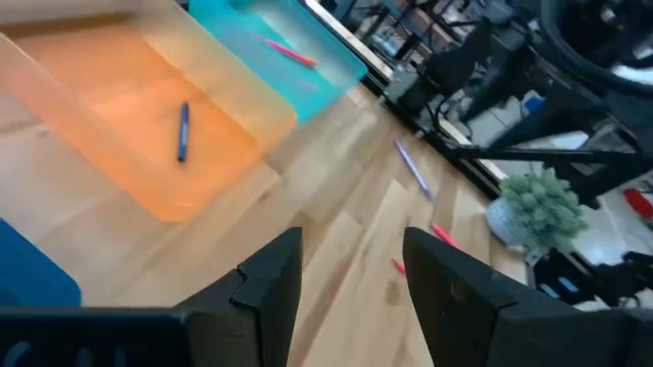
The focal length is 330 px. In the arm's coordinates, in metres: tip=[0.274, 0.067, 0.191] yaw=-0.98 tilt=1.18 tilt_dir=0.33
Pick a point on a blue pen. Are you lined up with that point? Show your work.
Blue pen: pixel (183, 132)
Spot straight below the gripper: below the picture
Gap right in the picture ~ -0.076 m
Gap up in the picture ~ 0.229 m
Picture right, in the arm's axes = (cos(yaw), sin(yaw)) = (cos(-0.98), sin(-0.98)) = (0.557, -0.830)
Picture up, in the arm's axes = (-sin(yaw), cos(yaw)) = (0.830, 0.557)
Move = gap right * picture right + gap up * picture up = -0.076 * (0.557, -0.830) + 0.229 * (0.830, 0.557) = (0.148, 0.191) m
New position = tip + move = (0.274, 0.067) + (0.148, 0.191) = (0.422, 0.258) m
Distance to move = sqrt(0.148**2 + 0.191**2) = 0.242 m
Lined up (within 0.02 m)? 0.242 >= 0.02, so no
